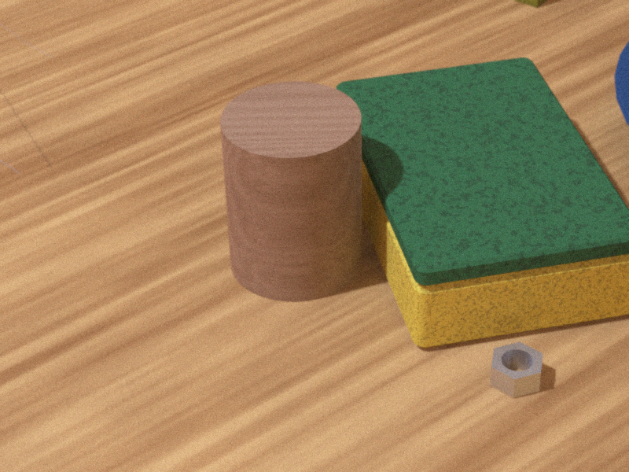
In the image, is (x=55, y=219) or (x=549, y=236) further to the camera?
(x=55, y=219)

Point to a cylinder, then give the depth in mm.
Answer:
(293, 189), 405 mm

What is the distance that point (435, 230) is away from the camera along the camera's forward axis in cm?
40.7

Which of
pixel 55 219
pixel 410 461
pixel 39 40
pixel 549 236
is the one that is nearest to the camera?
pixel 410 461

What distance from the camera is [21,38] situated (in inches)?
21.71

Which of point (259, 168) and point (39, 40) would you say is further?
point (39, 40)

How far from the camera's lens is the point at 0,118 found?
0.509m

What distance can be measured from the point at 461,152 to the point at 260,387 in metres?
0.092

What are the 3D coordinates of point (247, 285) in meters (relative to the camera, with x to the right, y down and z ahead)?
(-0.019, 0.014, 0.432)

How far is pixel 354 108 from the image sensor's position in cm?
41.8

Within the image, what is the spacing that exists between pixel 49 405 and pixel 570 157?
160mm

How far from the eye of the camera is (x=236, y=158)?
0.407 metres

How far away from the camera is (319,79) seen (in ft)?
1.718

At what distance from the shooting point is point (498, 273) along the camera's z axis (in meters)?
0.399

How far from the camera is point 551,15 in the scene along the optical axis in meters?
0.556

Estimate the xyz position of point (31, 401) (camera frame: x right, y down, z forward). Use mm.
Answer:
(-74, 43, 399)

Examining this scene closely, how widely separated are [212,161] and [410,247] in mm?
106

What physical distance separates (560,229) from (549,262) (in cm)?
1.1
